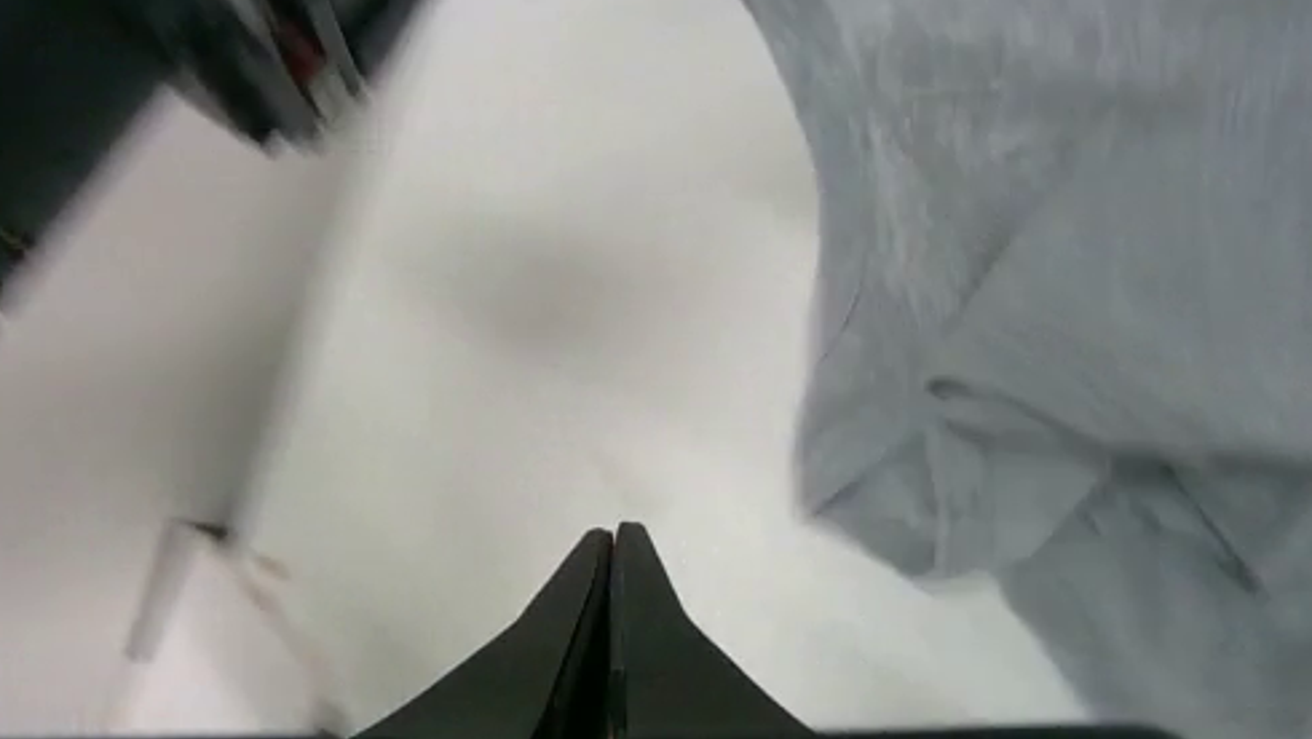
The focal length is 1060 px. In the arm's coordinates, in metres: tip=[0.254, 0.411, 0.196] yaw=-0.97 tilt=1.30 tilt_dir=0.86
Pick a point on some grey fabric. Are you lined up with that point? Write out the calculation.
Grey fabric: pixel (1136, 38)
Where the gripper would land if it went straight down: (1108, 646)
Offset right in the image ≈ 0.037 m
Offset up in the image ≈ 0.166 m
Image right, in the arm's axes = (cos(yaw), sin(yaw)) = (cos(-0.97), sin(-0.97)) = (0.565, -0.825)
Image up, in the arm's axes = (-sin(yaw), cos(yaw)) = (0.825, 0.565)
Move = offset right * image right + offset up * image up = 0.037 * (0.565, -0.825) + 0.166 * (0.825, 0.565) = (0.158, 0.063) m
Target = tip + move = (0.254, 0.411) + (0.158, 0.063) = (0.412, 0.474) m
Length of the move = sqrt(0.158^2 + 0.063^2) = 0.170 m
Lined up (within 0.02 m)? 0.170 >= 0.02, so no
